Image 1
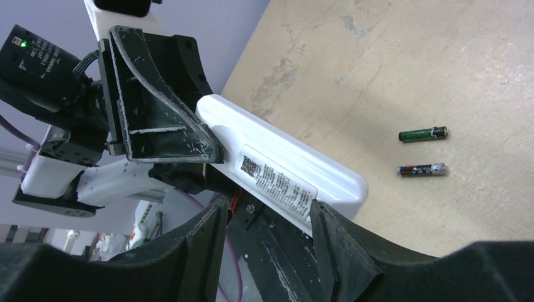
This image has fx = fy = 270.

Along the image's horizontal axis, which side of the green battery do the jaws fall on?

left

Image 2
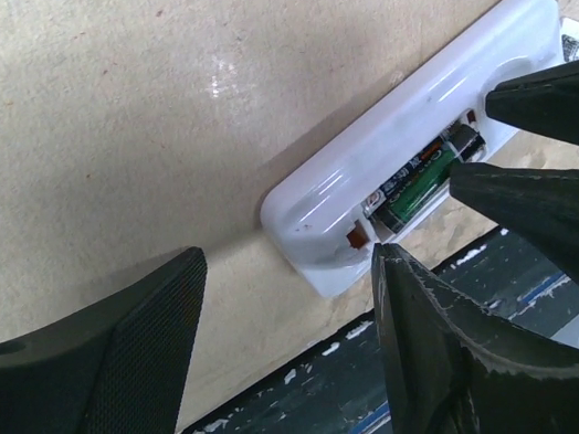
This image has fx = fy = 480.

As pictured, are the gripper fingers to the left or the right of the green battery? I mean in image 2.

left

